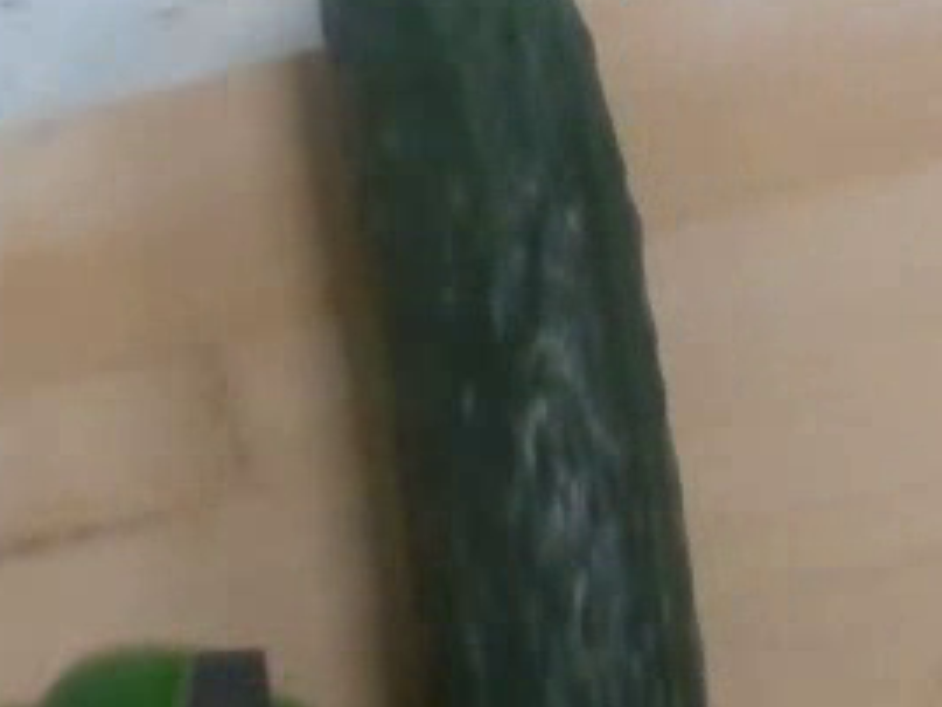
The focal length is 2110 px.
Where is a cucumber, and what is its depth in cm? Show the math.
Position in the image: (544, 533)
Opposite edges: (396, 440), (664, 405)
Apparent size = sqrt((664 - 396)**2 + (440 - 405)**2) = 270 px
True size ~ 3.6 cm
Depth = focal length * true size / apparent size = 2110 * 3.6 / 270 = 28.1 cm
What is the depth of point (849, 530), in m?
0.31
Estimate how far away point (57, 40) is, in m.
0.37
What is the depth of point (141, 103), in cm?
34.8
